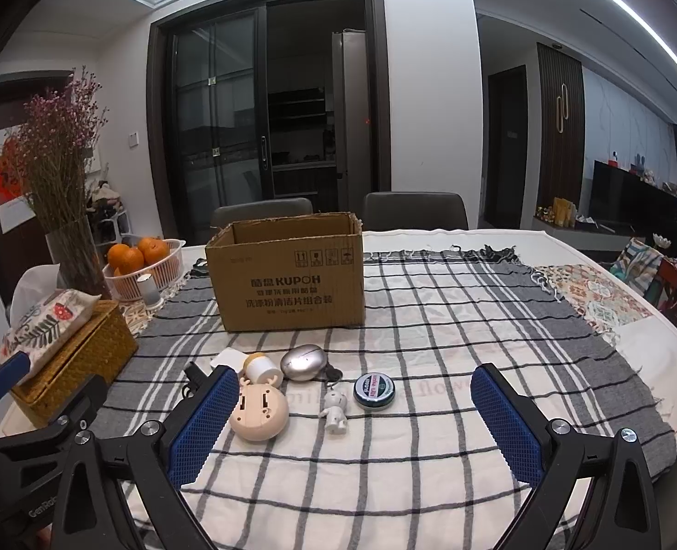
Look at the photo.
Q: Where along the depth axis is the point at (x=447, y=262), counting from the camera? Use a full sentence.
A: The point at (x=447, y=262) sits 65.6 cm from the camera.
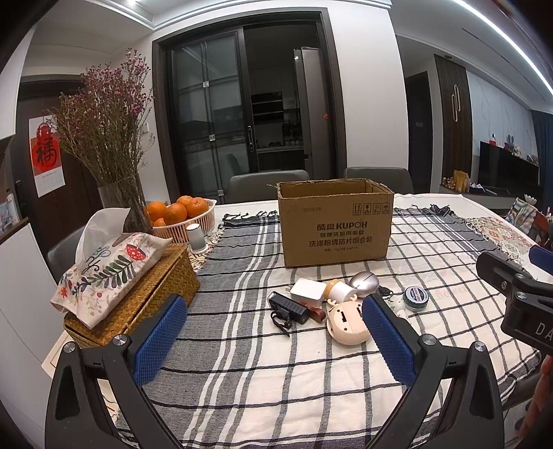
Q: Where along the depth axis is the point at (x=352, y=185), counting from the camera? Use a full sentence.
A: The point at (x=352, y=185) sits 50.0 cm from the camera.
